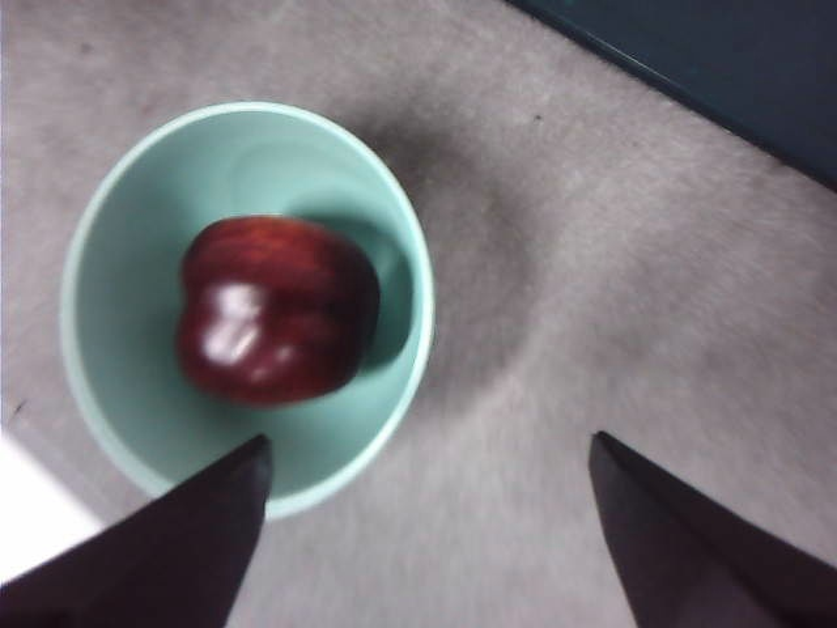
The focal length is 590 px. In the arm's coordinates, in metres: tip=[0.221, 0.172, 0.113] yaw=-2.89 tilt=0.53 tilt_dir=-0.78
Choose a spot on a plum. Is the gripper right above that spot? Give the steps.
Plum: at (277, 310)
Spot straight below the gripper: (501, 416)
Gap right in the picture ≈ -0.057 m
Gap up in the picture ≈ 0.033 m
Picture right, in the arm's axes = (cos(yaw), sin(yaw)) = (cos(-2.89), sin(-2.89)) = (-0.969, -0.249)
Picture up, in the arm's axes = (-sin(yaw), cos(yaw)) = (0.249, -0.969)
Move = gap right × picture right + gap up × picture up = -0.057 × (-0.969, -0.249) + 0.033 × (0.249, -0.969) = (0.063, -0.018) m
Goal = tip + move = (0.221, 0.172) + (0.063, -0.018) = (0.284, 0.154) m
Distance to move = √(0.063² + (-0.018)²) = 0.066 m
Lined up (within 0.02 m)? 0.066 ≥ 0.02, so no
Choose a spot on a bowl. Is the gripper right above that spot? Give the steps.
Bowl: at (145, 196)
Spot straight below the gripper: (501, 416)
Gap right in the picture ≈ -0.111 m
Gap up in the picture ≈ 0.072 m
Picture right, in the arm's axes = (cos(yaw), sin(yaw)) = (cos(-2.89), sin(-2.89)) = (-0.969, -0.249)
Picture up, in the arm's axes = (-sin(yaw), cos(yaw)) = (0.249, -0.969)
Move = gap right × picture right + gap up × picture up = -0.111 × (-0.969, -0.249) + 0.072 × (0.249, -0.969) = (0.125, -0.042) m
Goal = tip + move = (0.221, 0.172) + (0.125, -0.042) = (0.346, 0.130) m
Distance to move = √(0.125² + (-0.042)²) = 0.132 m
Lined up (within 0.02 m)? 0.132 ≥ 0.02, so no
